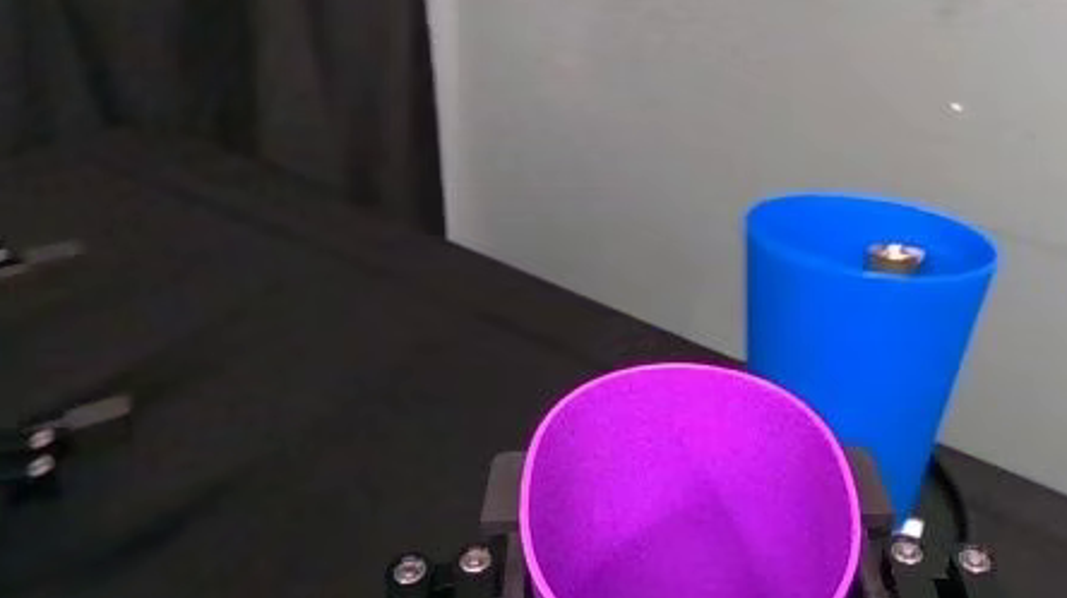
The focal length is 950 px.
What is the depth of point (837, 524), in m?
0.15
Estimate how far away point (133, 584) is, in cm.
36.7
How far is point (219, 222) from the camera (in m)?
0.63
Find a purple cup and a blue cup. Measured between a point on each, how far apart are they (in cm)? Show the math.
Purple cup: at (690, 503), depth: about 16.7 cm
Blue cup: at (856, 332), depth: about 21.7 cm
Difference in the image plane: about 4.8 cm
Depth difference = 21.7 - 16.7 = 5.0 cm
Distance = sqrt(difference in the image plane^2 + depth difference^2) = sqrt(4.8^2 + 5.0^2) = 6.9 cm
